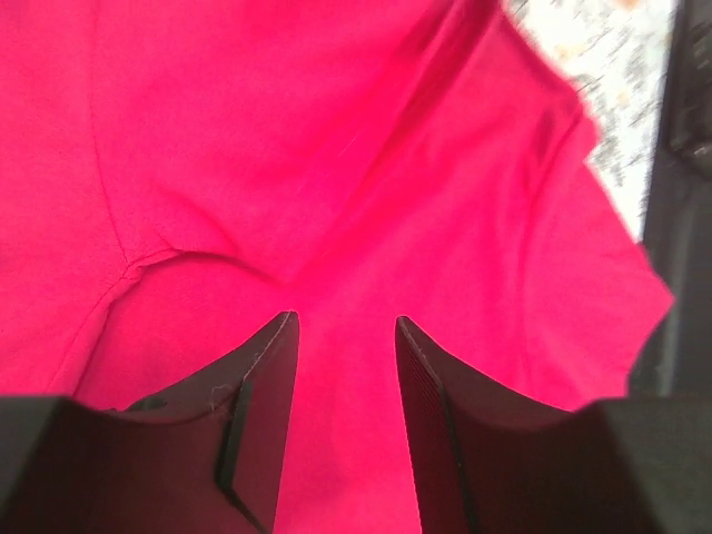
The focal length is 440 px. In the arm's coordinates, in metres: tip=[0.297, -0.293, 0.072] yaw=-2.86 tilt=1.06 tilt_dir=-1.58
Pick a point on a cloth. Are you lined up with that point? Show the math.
Cloth: pixel (362, 164)
Spot straight below the gripper: (292, 322)
Error right in the image ≈ 0.034 m
Error up in the image ≈ 0.077 m
Image right, in the arm's axes = (cos(yaw), sin(yaw)) = (cos(-2.86), sin(-2.86)) = (-0.961, -0.278)
Image up, in the arm's axes = (-sin(yaw), cos(yaw)) = (0.278, -0.961)
Move = error right × image right + error up × image up = 0.034 × (-0.961, -0.278) + 0.077 × (0.278, -0.961) = (-0.011, -0.083) m
New position = tip + move = (0.297, -0.293) + (-0.011, -0.083) = (0.286, -0.376) m
Length of the move = √((-0.011)² + (-0.083)²) = 0.084 m
Lined up (within 0.02 m)? 0.084 ≥ 0.02, so no
